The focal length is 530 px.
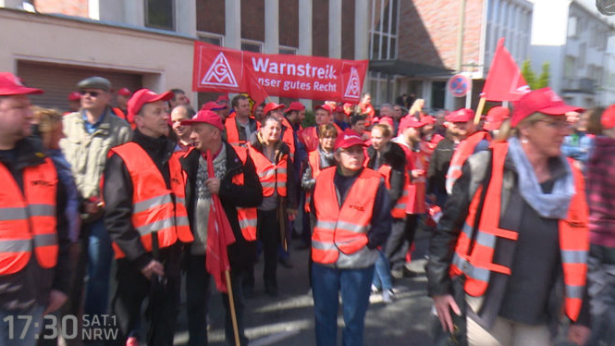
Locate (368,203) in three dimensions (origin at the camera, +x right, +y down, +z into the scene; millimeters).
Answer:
(421, 214, 3633)

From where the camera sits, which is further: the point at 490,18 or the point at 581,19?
the point at 490,18

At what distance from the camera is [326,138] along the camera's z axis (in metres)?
5.59

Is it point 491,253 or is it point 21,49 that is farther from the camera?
point 21,49

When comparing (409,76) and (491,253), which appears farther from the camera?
(409,76)

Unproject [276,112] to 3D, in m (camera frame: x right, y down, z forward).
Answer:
(-0.35, -0.69, 5.96)

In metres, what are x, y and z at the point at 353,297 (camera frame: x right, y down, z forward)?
(0.32, 0.85, 3.62)

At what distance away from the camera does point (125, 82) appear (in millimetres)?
11414

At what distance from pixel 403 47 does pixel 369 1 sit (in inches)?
163

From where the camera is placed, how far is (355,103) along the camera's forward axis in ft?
29.6

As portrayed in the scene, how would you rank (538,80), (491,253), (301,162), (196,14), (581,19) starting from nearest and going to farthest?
(491,253) < (301,162) < (581,19) < (196,14) < (538,80)

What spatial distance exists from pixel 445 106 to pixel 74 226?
26.8m

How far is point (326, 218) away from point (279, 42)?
15503 mm

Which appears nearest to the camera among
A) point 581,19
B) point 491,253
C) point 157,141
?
point 491,253

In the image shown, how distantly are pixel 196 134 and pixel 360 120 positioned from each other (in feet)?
18.6

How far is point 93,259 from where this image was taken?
4.08 meters

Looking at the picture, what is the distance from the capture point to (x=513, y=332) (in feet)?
8.37

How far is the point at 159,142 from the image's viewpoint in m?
3.28

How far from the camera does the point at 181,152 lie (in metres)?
3.68

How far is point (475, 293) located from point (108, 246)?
285cm

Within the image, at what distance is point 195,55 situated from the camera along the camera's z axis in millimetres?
7228

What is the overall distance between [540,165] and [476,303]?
0.73m

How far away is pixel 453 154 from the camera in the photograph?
5.87m
